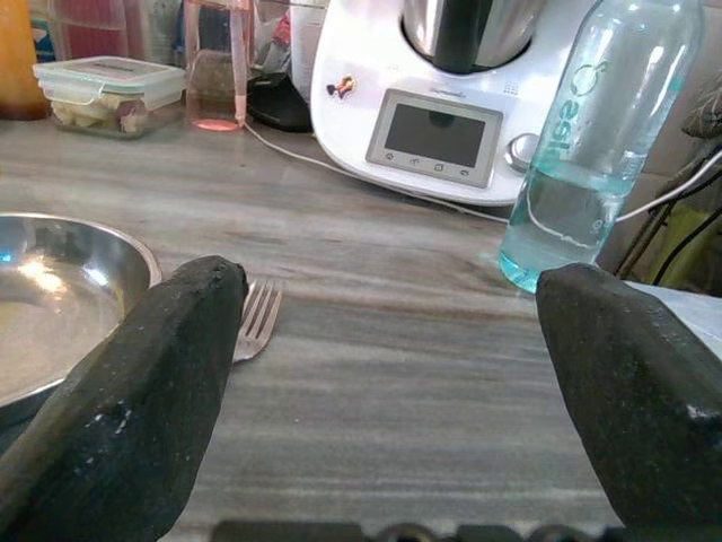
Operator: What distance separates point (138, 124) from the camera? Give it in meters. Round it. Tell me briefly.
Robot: The range from the camera to point (138, 124) is 0.49 meters.
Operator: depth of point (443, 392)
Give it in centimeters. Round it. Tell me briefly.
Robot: The distance from the camera to point (443, 392) is 22 centimeters.
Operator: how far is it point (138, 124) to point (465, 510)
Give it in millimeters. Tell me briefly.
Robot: Straight-line distance, point (138, 124) to point (465, 510): 490 millimeters.
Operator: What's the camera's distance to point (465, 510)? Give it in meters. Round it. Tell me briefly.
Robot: The camera sees point (465, 510) at a depth of 0.17 meters.
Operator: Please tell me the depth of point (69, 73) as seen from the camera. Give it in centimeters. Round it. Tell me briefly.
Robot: Point (69, 73) is at a depth of 46 centimeters.
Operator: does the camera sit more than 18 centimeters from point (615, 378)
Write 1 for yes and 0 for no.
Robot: 0
